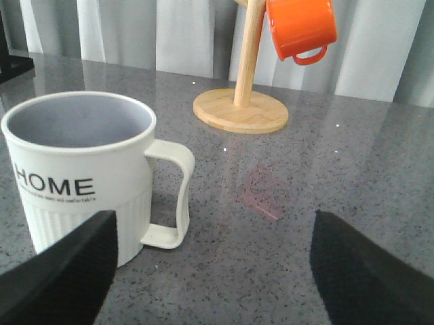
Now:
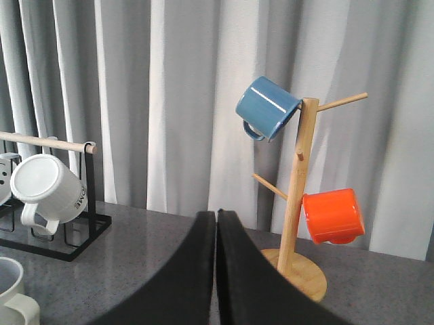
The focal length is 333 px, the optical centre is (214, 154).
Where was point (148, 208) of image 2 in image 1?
[83, 58]
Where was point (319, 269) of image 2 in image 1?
[280, 104]
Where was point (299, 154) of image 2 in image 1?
out of view
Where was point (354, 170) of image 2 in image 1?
out of view
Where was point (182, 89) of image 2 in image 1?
out of view
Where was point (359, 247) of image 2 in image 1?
[324, 92]
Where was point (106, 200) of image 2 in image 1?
[30, 50]
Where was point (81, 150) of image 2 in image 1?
out of view
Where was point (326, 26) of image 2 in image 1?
out of view
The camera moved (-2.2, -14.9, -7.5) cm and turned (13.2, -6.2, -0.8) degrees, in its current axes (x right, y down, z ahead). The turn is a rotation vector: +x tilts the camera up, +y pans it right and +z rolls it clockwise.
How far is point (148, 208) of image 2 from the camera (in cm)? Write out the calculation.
Match in image 1: (83, 58)
Lens distortion: small
Corrected for the turn = (83, 58) rotated by (-13.2, 6.2, 0.8) degrees = (128, 138)
Disparity in y = 138 − 208 = -70 px
Pixels from centre = 138 − 154 = -16 px
Depth = (focal length × move down − pixels from centre × move ahead) ÷ disparity = (333 × (-14.9) − (-16) × (-7.5)) ÷ (-70) = (-4961.7 − 120) ÷ (-70) = -5081.7 ÷ (-70) = 72.6 cm
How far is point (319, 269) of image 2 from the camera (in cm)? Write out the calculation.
Match in image 1: (280, 104)
Lens distortion: small
Corrected for the turn = (280, 104) rotated by (-13.2, 6.2, 0.8) degrees = (318, 182)
Disparity in y = 182 − 269 = -87 px
Pixels from centre = 182 − 154 = 28 px
Depth = (focal length × move down − pixels from centre × move ahead) ÷ disparity = (333 × (-14.9) − 28 × (-7.5)) ÷ (-87) = (-4961.7 − (-210)) ÷ (-87) = -4751.7 ÷ (-87) = 54.6 cm
